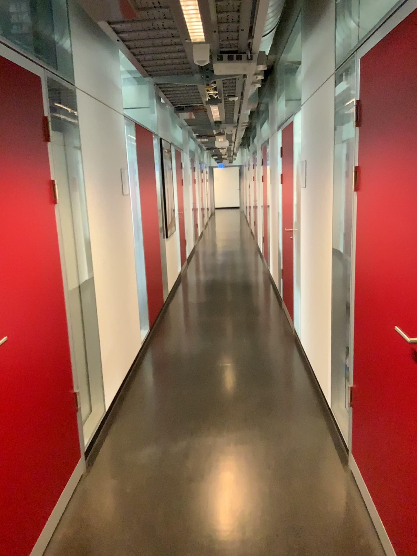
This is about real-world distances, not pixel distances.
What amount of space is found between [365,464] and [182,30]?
220 centimetres

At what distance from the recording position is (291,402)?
3346mm

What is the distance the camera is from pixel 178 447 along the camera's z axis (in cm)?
282

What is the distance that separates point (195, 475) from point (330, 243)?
159 centimetres

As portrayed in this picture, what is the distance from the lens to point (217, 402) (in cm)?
339

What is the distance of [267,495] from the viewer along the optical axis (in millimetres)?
2373

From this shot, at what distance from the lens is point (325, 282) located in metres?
3.20

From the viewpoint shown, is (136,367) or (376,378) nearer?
(376,378)

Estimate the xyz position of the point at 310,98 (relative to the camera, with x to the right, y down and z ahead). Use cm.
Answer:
(70, -118, 314)

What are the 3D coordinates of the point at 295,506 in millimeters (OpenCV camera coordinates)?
(432, 1152, 2287)

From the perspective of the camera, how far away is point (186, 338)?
4.85 m

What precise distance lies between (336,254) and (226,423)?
1.32 metres

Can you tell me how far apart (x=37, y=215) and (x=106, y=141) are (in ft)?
4.97

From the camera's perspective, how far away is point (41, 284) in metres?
2.13

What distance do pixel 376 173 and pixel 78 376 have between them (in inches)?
76.2

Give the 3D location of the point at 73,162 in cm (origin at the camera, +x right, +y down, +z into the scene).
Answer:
(-78, -64, 271)

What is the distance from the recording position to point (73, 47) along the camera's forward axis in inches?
107

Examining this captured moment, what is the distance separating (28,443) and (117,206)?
7.08 feet

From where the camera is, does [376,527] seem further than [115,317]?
No

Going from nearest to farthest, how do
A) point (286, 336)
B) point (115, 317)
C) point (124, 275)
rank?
point (115, 317) → point (124, 275) → point (286, 336)

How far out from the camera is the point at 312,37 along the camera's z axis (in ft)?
9.59

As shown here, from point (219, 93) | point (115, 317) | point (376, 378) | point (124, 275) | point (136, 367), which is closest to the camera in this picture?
point (376, 378)

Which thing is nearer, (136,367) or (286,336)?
(136,367)
